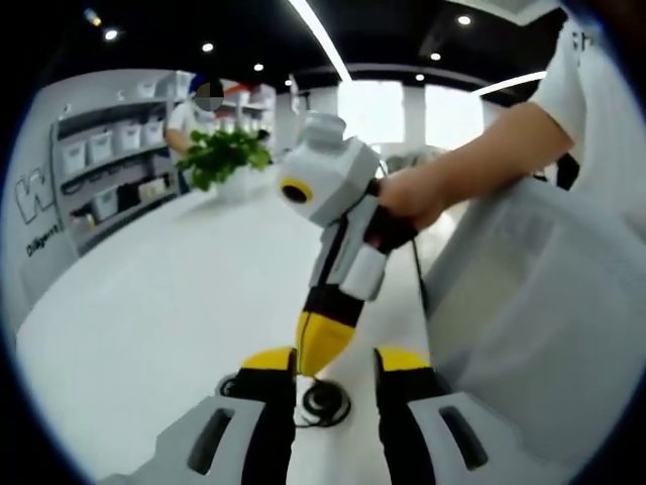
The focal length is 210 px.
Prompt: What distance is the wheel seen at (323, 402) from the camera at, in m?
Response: 0.138 m

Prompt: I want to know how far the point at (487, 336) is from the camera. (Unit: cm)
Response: 15.6 cm

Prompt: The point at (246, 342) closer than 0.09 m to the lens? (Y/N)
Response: N

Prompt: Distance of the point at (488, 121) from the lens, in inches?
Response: 133.7 in

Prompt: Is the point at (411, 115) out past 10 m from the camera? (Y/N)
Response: N

